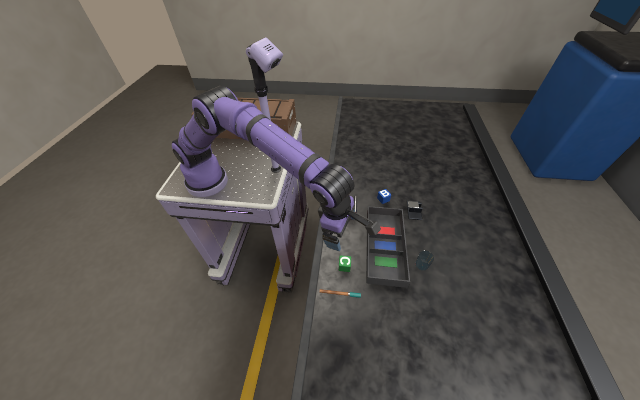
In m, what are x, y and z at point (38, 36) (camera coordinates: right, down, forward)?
(-3.136, -1.822, 2.994)

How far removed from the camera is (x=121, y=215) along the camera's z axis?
240.2 cm

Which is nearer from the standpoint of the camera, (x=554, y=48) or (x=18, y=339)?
(x=18, y=339)

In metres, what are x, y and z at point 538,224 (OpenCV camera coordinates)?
(1.826, 0.205, 2.246)

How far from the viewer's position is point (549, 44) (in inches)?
119.52

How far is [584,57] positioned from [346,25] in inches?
88.44

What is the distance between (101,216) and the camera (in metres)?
2.40

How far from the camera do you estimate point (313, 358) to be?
33.35 inches

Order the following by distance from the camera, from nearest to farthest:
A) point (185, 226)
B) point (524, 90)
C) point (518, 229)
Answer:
point (518, 229) → point (185, 226) → point (524, 90)

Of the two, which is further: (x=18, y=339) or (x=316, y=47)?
(x=316, y=47)

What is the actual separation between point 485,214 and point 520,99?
3.28 metres

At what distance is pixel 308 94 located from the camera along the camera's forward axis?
12.573 ft

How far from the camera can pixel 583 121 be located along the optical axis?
6.990 ft

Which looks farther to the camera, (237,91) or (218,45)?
(237,91)

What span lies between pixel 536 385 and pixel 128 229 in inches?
107.97

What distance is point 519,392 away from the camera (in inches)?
30.66

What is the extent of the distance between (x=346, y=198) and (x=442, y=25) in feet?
11.08

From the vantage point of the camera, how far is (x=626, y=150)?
2398 millimetres

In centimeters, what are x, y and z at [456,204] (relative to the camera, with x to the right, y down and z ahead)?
(64.0, 2.1, 125.9)

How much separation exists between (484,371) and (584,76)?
2.52 metres

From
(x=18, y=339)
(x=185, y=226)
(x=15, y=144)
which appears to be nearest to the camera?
(x=185, y=226)

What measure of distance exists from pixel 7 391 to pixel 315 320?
6.564 feet

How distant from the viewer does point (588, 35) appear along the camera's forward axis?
215.9cm
